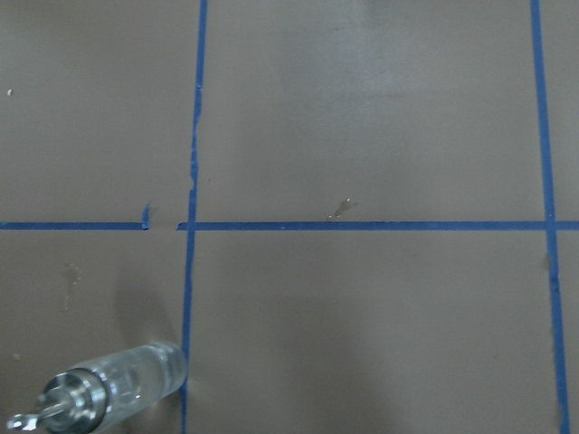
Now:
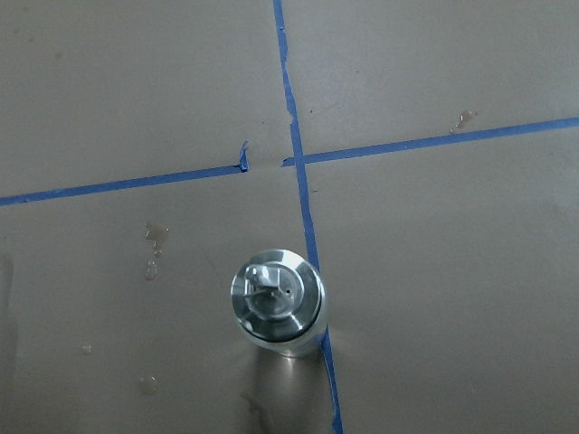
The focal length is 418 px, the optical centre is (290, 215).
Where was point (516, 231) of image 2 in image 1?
[358, 323]
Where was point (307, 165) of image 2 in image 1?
[197, 232]
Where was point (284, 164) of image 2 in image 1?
[179, 227]
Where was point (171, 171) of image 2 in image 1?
[88, 220]
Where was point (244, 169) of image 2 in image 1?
[145, 228]
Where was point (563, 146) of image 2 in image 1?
[427, 248]
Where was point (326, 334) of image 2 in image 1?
[185, 381]
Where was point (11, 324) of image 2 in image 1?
out of view
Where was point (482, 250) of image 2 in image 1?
[324, 335]
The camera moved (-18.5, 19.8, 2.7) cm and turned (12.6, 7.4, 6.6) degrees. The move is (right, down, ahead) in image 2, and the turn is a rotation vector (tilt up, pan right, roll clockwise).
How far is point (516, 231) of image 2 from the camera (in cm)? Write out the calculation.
In image 1: (358, 323)
Lens distortion: small
Corrected for the turn = (358, 323) rotated by (-12.6, -7.4, -6.6) degrees = (325, 420)
Disparity in x = 325 - 516 = -191 px
Pixels from centre = 325 - 290 = 35 px
Depth = (focal length · move right - pixels from centre · move ahead) / disparity = (418 · (-18.5) - 35 · 2.7) / (-191) = (-7733 - 94.5) / (-191) = -7827.5 / (-191) = 41.0 cm
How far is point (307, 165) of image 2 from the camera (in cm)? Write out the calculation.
In image 1: (197, 232)
Lens distortion: small
Corrected for the turn = (197, 232) rotated by (-12.6, -7.4, -6.6) degrees = (142, 344)
Disparity in y = 344 - 165 = 179 px
Pixels from centre = 344 - 215 = 129 px
Depth = (focal length · move down - pixels from centre · move ahead) / disparity = (418 · 19.8 - 129 · 2.7) / 179 = (8276.4 - 348.3) / 179 = 7928.1 / 179 = 44.3 cm
